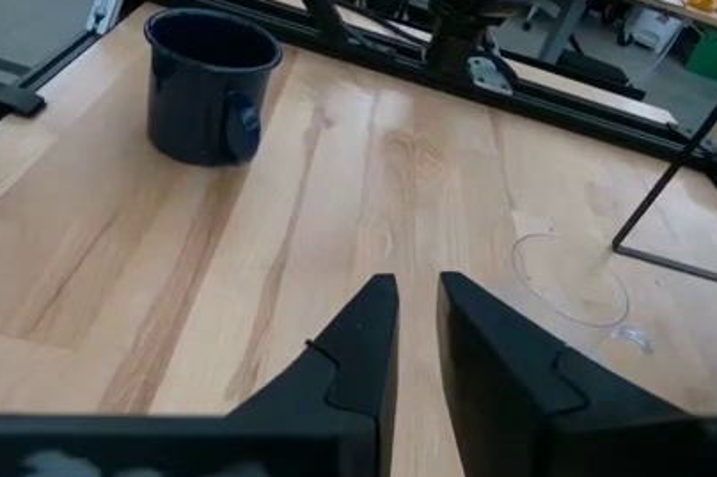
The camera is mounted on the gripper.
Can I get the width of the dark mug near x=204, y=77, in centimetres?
Probably around 8.4 centimetres.
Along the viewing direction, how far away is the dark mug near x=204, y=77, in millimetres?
Estimated at 393 millimetres.
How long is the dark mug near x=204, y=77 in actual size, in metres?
I make the dark mug near x=204, y=77 about 0.126 metres.
